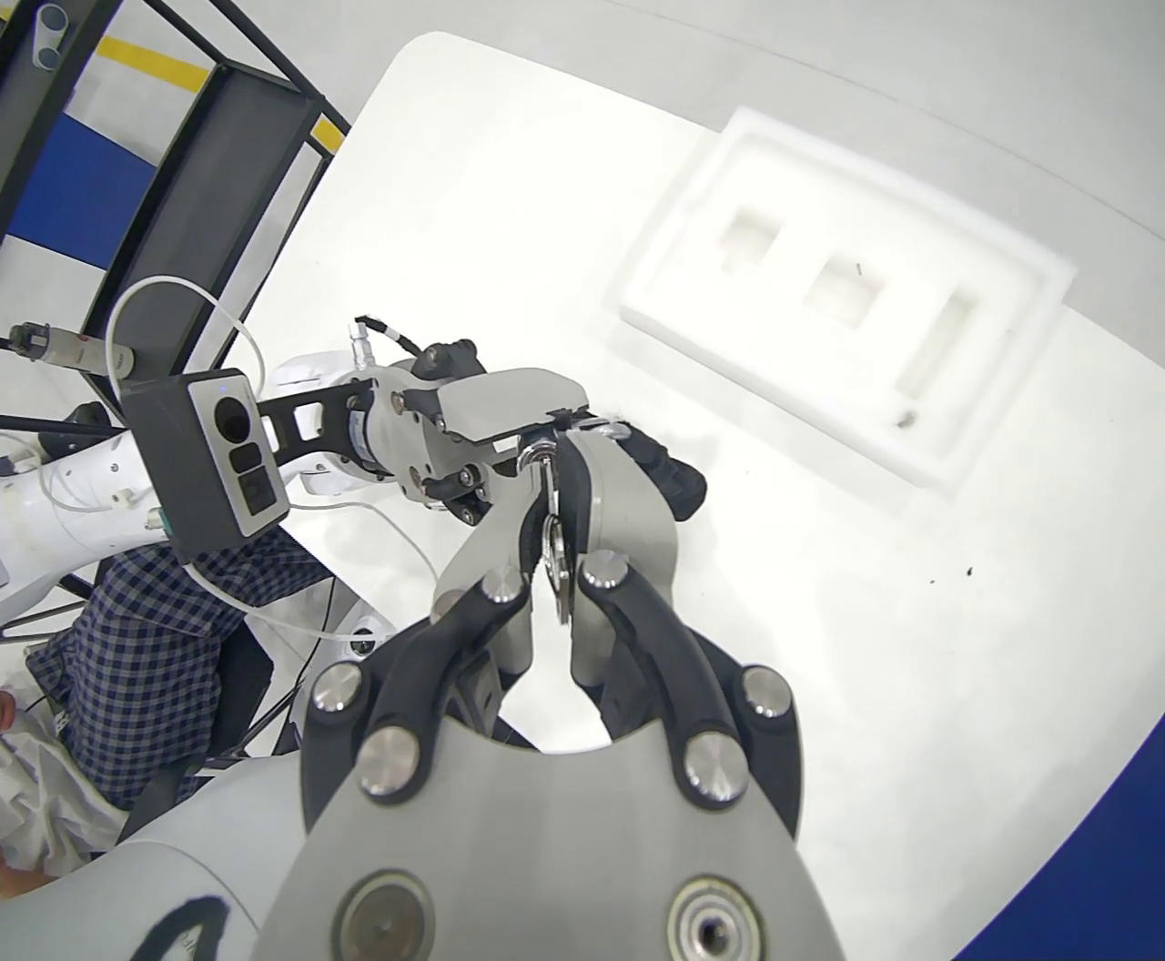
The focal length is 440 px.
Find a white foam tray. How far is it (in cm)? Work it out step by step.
Location: (847, 291)
Edge pixels: (680, 196), (1017, 386)
Span in pixels = √((1017 − 680)² + (386 − 196)²) = 387 px
Physical span ≈ 31.6 cm
Depth = focal length × physical span / span in pixels = 440 × 31.6 / 387 = 35.9 cm
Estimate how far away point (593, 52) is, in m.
1.108
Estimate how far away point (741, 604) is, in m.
0.388
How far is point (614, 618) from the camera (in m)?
0.081
